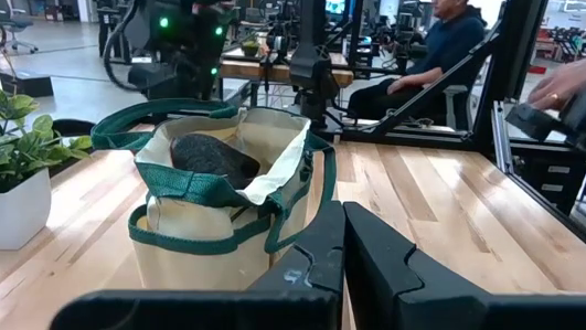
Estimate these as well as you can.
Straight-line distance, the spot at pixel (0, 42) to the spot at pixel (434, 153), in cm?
Roughly 486.8 centimetres.
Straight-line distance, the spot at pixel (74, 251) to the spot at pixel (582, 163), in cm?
Roughly 92.5 centimetres.
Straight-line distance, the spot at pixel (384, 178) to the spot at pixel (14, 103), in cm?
Roughly 50.1 centimetres.
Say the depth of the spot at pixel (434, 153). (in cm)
Roughly 72.5 centimetres.
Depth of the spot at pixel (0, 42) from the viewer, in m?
Roughly 3.950 metres.
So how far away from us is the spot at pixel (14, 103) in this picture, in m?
Roughly 0.390 metres.
